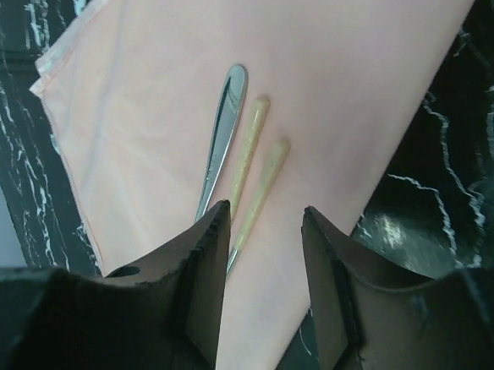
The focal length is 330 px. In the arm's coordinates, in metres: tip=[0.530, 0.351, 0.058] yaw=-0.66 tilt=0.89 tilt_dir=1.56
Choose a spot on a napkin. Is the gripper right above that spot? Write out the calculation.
Napkin: at (348, 66)
Going straight down, the gripper lands at: (303, 196)
Error right in the picture ≈ 0.023 m
Error up in the picture ≈ 0.065 m
Picture right, in the arm's axes = (cos(yaw), sin(yaw)) = (cos(-0.66), sin(-0.66)) = (0.790, -0.613)
Picture up, in the arm's axes = (-sin(yaw), cos(yaw)) = (0.613, 0.790)
Move = error right × picture right + error up × picture up = 0.023 × (0.790, -0.613) + 0.065 × (0.613, 0.790) = (0.058, 0.037) m
Goal = tip + move = (0.530, 0.351) + (0.058, 0.037) = (0.588, 0.388) m
Distance to move = √(0.058² + 0.037²) = 0.069 m
Lined up (within 0.02 m)? 0.069 ≥ 0.02, so no
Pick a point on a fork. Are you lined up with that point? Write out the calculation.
Fork: at (222, 138)
Going straight down, the gripper lands at: (303, 196)
Error right in the picture ≈ -0.055 m
Error up in the picture ≈ 0.028 m
Picture right, in the arm's axes = (cos(yaw), sin(yaw)) = (cos(-0.66), sin(-0.66)) = (0.790, -0.613)
Picture up, in the arm's axes = (-sin(yaw), cos(yaw)) = (0.613, 0.790)
Move = error right × picture right + error up × picture up = -0.055 × (0.790, -0.613) + 0.028 × (0.613, 0.790) = (-0.026, 0.056) m
Goal = tip + move = (0.530, 0.351) + (-0.026, 0.056) = (0.504, 0.407) m
Distance to move = √((-0.026)² + 0.056²) = 0.062 m
Lined up (within 0.02 m)? 0.062 ≥ 0.02, so no
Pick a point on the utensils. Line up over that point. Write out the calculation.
Utensils: at (248, 155)
Going straight down, the gripper lands at: (303, 196)
Error right in the picture ≈ -0.035 m
Error up in the picture ≈ 0.019 m
Picture right, in the arm's axes = (cos(yaw), sin(yaw)) = (cos(-0.66), sin(-0.66)) = (0.790, -0.613)
Picture up, in the arm's axes = (-sin(yaw), cos(yaw)) = (0.613, 0.790)
Move = error right × picture right + error up × picture up = -0.035 × (0.790, -0.613) + 0.019 × (0.613, 0.790) = (-0.016, 0.036) m
Goal = tip + move = (0.530, 0.351) + (-0.016, 0.036) = (0.514, 0.387) m
Distance to move = √((-0.016)² + 0.036²) = 0.039 m
Already lined up (within 0.02 m)? 0.039 ≥ 0.02, so no
